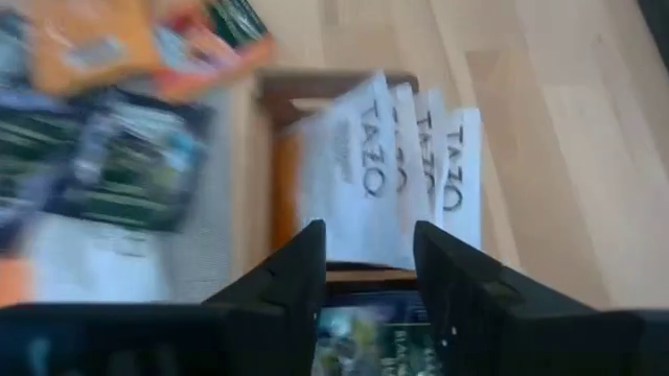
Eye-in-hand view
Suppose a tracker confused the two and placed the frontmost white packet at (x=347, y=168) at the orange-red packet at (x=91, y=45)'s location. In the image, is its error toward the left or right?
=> left
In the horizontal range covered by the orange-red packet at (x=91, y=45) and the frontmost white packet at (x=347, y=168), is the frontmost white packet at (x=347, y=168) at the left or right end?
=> right
